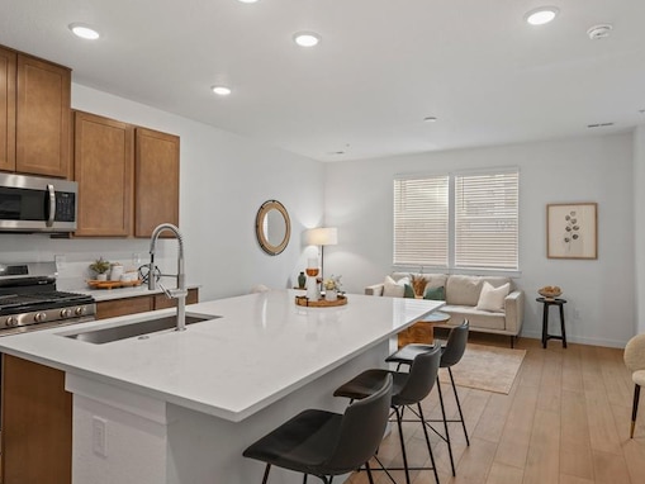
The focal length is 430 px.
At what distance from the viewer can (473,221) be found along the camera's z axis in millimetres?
6266

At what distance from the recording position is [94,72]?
3.55m

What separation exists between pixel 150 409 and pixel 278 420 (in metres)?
0.72

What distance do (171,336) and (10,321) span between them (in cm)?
154

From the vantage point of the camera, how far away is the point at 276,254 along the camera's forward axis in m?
6.26

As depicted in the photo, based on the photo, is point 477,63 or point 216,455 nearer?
point 216,455

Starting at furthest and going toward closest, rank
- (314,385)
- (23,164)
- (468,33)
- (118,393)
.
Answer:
(23,164) → (468,33) → (314,385) → (118,393)

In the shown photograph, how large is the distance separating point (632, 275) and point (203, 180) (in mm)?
5390

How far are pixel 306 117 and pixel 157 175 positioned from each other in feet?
5.50

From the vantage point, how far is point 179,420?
4.60 ft

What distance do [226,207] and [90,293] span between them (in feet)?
6.98

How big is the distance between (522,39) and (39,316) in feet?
12.2

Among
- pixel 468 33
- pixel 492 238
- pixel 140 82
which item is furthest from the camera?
pixel 492 238

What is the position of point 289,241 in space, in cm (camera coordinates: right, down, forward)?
(-50, -1, 661)

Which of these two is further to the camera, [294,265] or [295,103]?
[294,265]

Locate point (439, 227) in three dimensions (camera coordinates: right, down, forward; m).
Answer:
(1.81, -0.23, 6.54)

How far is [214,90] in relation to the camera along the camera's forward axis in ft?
12.9

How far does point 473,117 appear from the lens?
15.0 ft

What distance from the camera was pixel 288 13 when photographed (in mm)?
2500

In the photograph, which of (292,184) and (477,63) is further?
(292,184)

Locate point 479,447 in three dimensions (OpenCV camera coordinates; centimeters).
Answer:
(105, 137, 283)

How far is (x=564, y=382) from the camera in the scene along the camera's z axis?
4.07 meters

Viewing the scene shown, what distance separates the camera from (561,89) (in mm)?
3673
